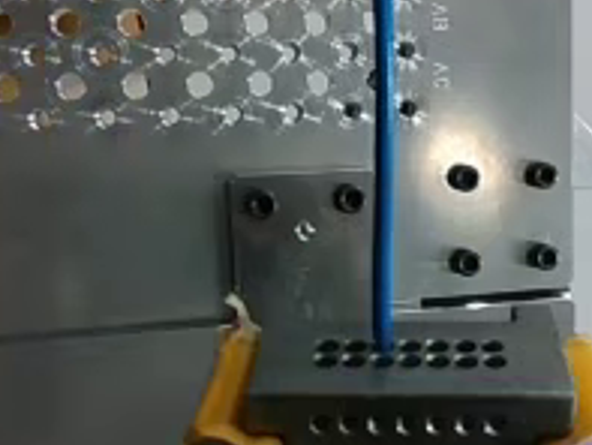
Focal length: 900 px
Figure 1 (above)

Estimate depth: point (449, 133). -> 31.6 centimeters
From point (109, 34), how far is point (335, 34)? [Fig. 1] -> 7.3 centimeters
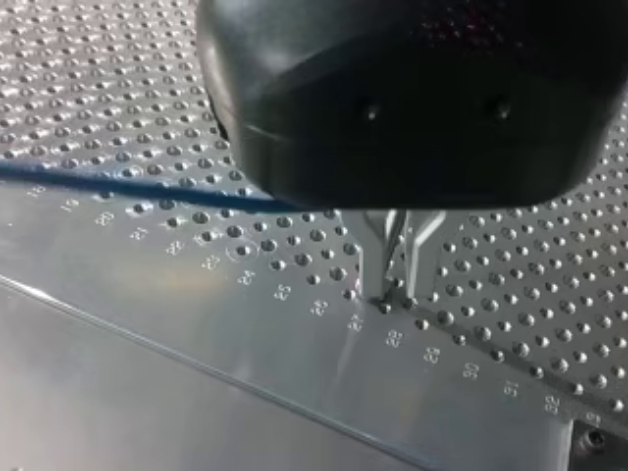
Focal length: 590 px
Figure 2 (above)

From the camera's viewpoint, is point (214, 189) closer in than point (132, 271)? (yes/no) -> No
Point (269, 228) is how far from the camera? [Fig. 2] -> 32.6 centimeters
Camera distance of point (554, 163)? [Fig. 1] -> 32.1 centimeters
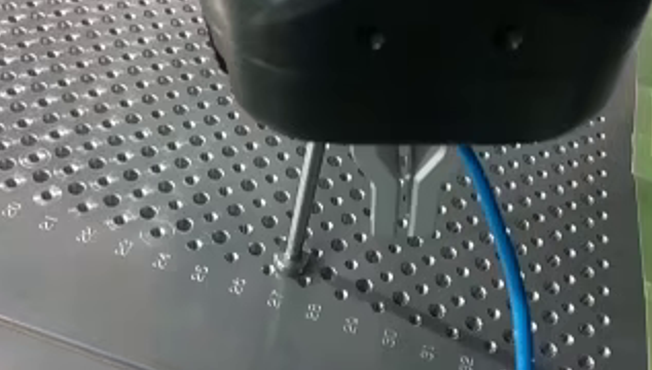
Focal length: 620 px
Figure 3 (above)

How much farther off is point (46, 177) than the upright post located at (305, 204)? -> 5.4 centimeters
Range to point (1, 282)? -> 29.5 centimeters
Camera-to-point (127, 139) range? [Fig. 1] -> 30.4 centimeters
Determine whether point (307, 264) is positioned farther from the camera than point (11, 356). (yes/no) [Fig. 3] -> Yes
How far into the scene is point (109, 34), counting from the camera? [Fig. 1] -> 30.0 centimeters
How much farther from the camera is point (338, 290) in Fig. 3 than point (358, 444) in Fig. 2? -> 7.3 centimeters
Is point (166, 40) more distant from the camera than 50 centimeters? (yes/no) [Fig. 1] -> No
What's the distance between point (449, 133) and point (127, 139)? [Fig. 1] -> 10.9 centimeters
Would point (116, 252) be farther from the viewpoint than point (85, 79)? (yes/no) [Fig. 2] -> No
